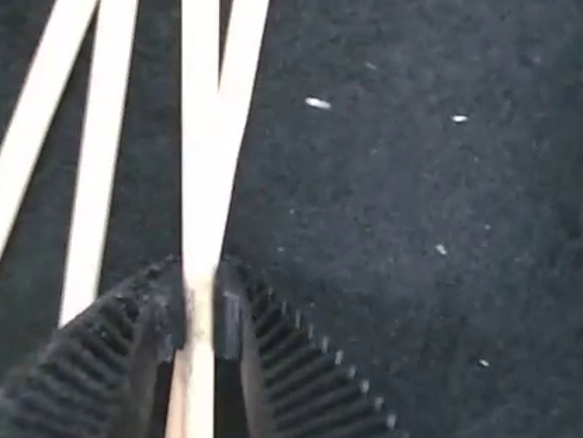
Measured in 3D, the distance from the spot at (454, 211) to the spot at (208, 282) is 46 millimeters.
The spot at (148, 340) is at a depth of 107 millimeters.
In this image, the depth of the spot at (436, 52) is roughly 106 millimeters.
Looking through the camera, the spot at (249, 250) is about 117 millimeters away.
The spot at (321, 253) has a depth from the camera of 118 millimeters.
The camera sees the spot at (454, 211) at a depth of 118 millimeters.
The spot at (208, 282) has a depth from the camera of 117 millimeters.
